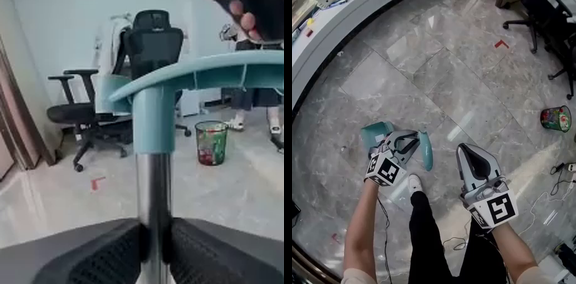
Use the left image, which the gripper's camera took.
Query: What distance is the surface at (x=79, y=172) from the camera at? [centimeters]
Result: 146.9 cm or so.
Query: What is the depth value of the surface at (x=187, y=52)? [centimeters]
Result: About 271.2 cm from the camera.
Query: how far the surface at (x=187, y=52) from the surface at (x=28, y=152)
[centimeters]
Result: approx 255.7 cm
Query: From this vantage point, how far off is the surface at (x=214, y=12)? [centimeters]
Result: The camera is 265.6 cm from the surface at (x=214, y=12).
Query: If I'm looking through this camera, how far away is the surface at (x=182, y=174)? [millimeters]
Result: Approximately 1306 mm.
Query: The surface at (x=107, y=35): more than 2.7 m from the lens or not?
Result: No.
